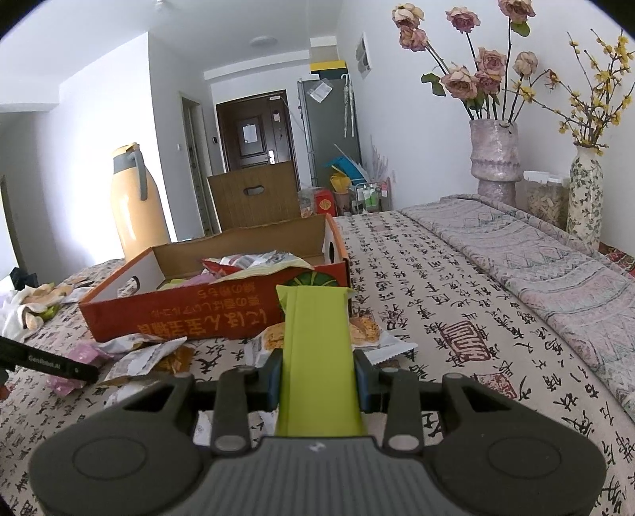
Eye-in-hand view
How far would I have to move to get from the spot at <172, 110> to the spot at <535, 117> in a straight line? Answer in millimetres. A rough figure will do. Number only.
Answer: 3446
Estimate the real-world distance between the spot at <435, 235> and the spot at <411, 339>. Answer in millimetres. A rough figure will do. Number only.
Answer: 335
Guess how far the spot at <201, 478> is from the lens. Answer in millimetres. A rough figure will do. Number only.
Answer: 43
For this photo, is the spot at <435, 235> or the spot at <411, 339> closer to the camera?
Answer: spot at <411, 339>
Depth ordering question: the spot at <172, 110> in front of the spot at <535, 117> relative to the camera? (Y/N)
Answer: N
